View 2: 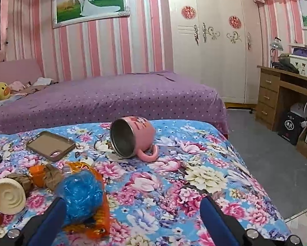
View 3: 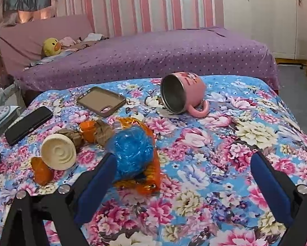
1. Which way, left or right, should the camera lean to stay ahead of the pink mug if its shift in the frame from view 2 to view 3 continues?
Right.
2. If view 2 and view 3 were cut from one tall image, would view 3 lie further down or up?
Down.
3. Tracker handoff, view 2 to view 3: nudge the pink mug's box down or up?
Up.
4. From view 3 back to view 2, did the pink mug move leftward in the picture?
Yes.
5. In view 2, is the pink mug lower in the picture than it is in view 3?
Yes.
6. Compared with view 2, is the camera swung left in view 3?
Yes.
